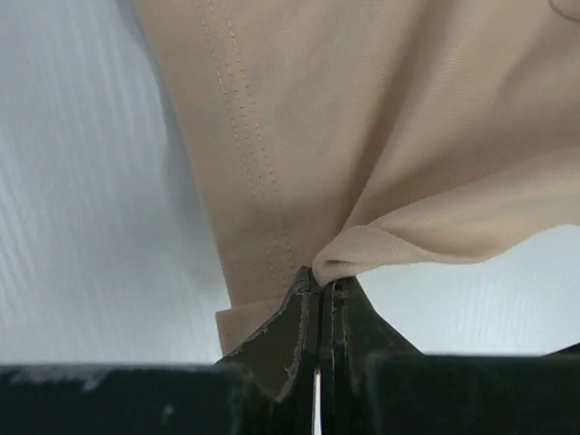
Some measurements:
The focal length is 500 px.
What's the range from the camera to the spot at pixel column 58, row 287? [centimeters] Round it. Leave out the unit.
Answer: 16
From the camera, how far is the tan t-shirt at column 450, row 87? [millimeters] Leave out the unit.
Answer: 168
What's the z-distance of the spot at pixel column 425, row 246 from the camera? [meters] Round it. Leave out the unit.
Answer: 0.18
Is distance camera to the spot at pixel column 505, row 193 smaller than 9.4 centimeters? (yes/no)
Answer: no
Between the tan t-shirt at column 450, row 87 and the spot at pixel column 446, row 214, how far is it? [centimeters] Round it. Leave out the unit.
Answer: 4
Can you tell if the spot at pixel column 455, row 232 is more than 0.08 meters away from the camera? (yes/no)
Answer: yes
